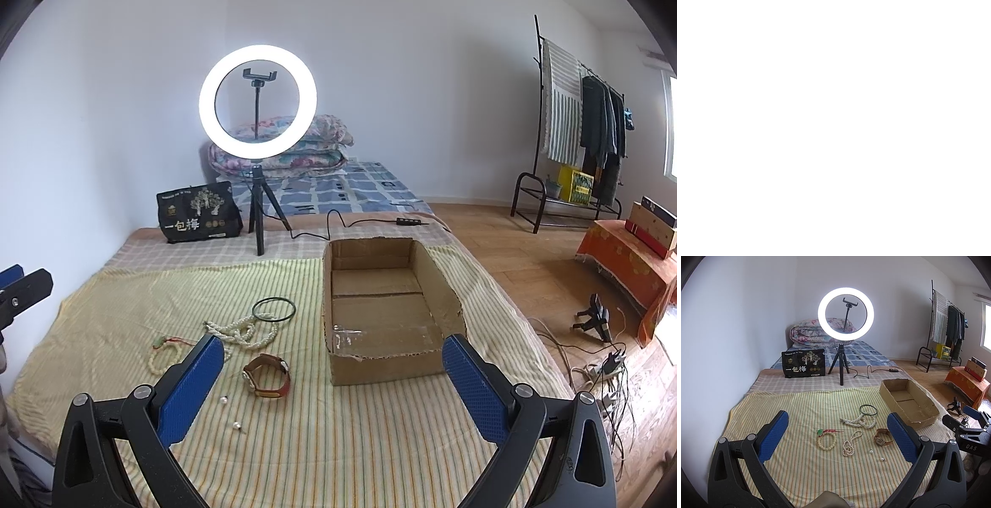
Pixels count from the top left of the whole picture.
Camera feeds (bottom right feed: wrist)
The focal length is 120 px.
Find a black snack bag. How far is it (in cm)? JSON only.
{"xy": [803, 365], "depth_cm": 62.1}
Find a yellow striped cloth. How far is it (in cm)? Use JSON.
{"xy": [801, 403], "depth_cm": 44.7}
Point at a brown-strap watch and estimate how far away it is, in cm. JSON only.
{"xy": [882, 437], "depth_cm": 31.9}
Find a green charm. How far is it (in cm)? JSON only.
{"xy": [820, 432], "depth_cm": 33.3}
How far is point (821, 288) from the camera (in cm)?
136.1
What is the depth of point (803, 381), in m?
0.597
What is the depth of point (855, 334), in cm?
54.1
